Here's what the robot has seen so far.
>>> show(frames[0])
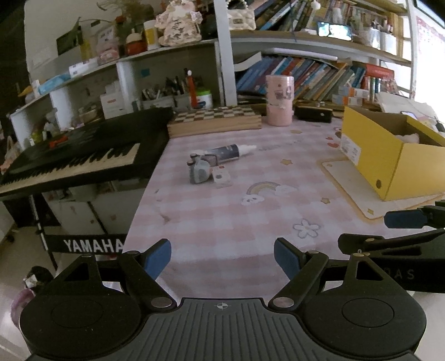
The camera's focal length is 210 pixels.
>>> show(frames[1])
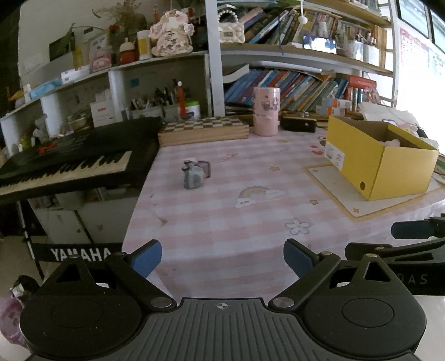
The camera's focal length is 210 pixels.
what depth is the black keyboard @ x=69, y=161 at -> 0.560 meters, roughly.
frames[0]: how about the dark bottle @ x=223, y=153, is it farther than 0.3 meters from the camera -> yep
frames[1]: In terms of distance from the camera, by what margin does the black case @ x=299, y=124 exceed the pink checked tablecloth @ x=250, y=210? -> The gap is 0.354 meters.
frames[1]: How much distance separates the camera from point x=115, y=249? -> 0.783 meters, roughly.
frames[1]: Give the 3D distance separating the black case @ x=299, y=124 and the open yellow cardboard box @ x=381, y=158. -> 0.447 meters
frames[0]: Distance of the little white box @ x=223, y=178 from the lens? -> 0.377 meters, roughly.
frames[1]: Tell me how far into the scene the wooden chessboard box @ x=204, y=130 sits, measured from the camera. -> Depth: 0.620 meters.
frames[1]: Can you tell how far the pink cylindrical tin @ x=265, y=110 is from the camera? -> The pink cylindrical tin @ x=265, y=110 sits about 0.623 meters away.
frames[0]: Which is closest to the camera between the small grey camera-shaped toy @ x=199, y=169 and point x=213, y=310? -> Point x=213, y=310 sits closer.
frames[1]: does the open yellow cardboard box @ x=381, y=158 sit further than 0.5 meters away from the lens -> nope
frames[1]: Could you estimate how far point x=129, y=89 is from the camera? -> Roughly 0.868 meters from the viewpoint.
